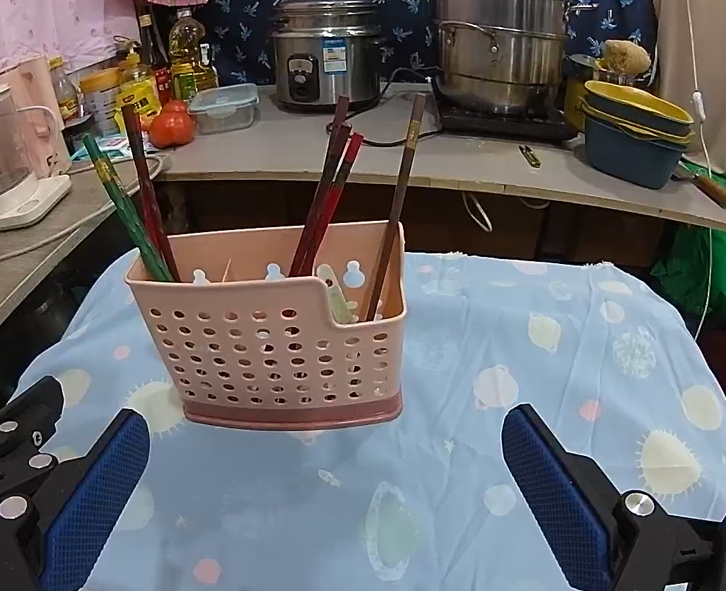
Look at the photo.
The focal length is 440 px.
Order the blue planet-print cloth at x=395, y=524 and pixel x=583, y=402 by distance to the camera: which is closest?
the blue planet-print cloth at x=395, y=524

Would you say pixel x=365, y=535 lies more than 60 cm from where the camera is? Reply YES or NO.
NO

Not the pixel distance, the real one: how far is the blue planet-print cloth at x=395, y=524 from pixel x=583, y=402?
around 19.2 cm

What's the camera depth reading for pixel x=649, y=320?
around 39.5 cm

When you look at this picture and think about how far things are from the camera, which would you say is nearer, pixel x=508, y=311 or pixel x=417, y=18?
pixel x=508, y=311

What distance is pixel x=353, y=209 from the camera at?
around 77.8 cm

How far off is pixel x=360, y=324 from whoever took this picture?
around 28.1 cm

